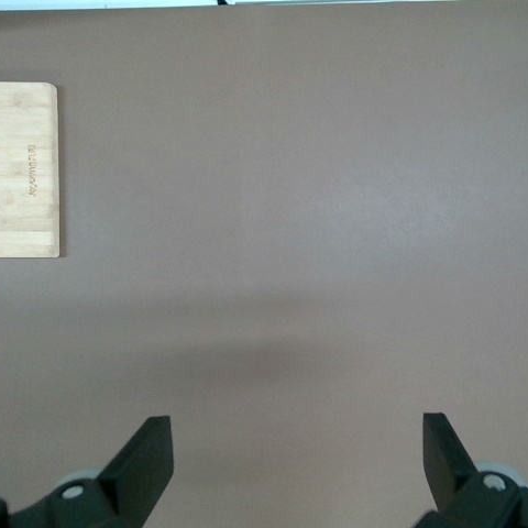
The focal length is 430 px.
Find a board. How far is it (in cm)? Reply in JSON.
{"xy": [13, 114], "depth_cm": 57.3}
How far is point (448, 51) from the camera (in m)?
0.587
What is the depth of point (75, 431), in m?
0.609
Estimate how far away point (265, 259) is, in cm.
59.9
